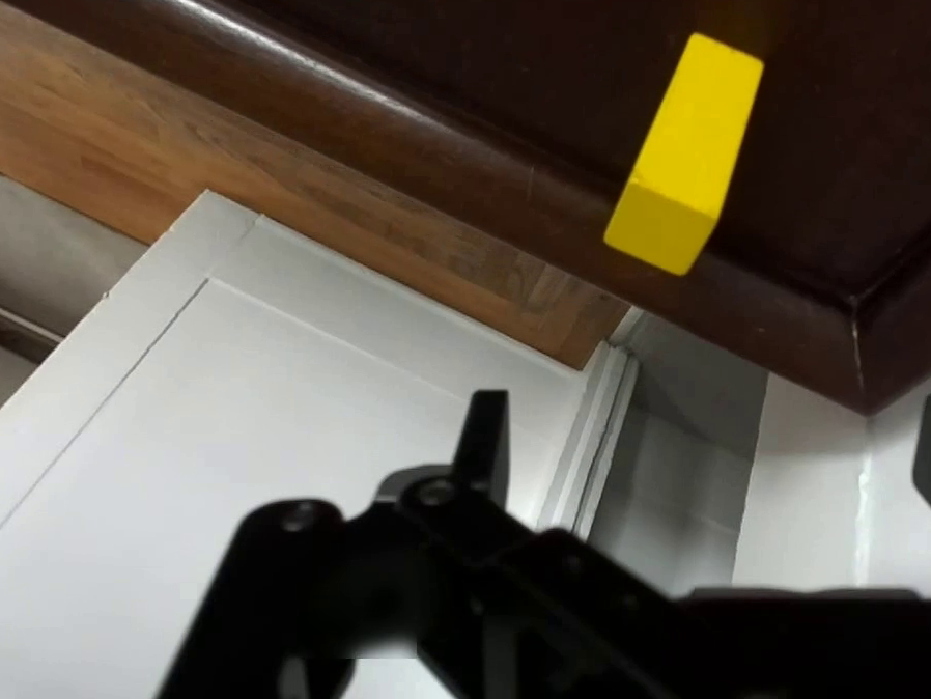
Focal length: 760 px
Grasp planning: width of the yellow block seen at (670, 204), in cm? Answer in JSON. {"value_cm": 2.6}
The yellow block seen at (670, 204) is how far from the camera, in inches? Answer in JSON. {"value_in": 8.1}
